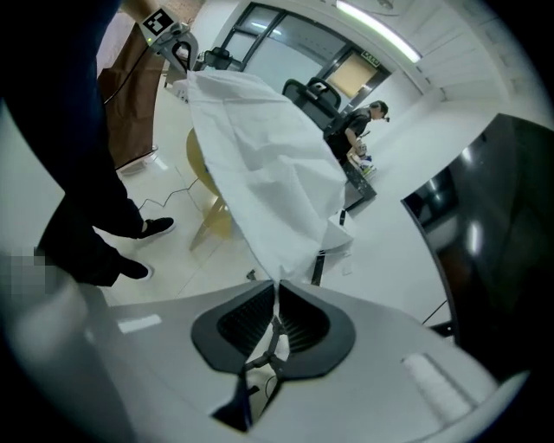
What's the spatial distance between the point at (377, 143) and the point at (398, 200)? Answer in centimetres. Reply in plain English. The 3D distance between the point at (377, 143) and the point at (398, 200) comes to 143.2 centimetres.
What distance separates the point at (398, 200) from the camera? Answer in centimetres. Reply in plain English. The distance between the lens and the point at (398, 200) is 94.0 centimetres.
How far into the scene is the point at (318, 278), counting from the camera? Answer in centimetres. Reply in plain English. The camera is separated from the point at (318, 278) by 118.0 centimetres.
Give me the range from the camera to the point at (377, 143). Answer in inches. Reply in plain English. The depth of the point at (377, 143) is 66.7 inches.
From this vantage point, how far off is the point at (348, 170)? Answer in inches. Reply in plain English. From where the picture was taken, the point at (348, 170) is about 48.6 inches away.
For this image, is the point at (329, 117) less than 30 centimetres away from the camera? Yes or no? no
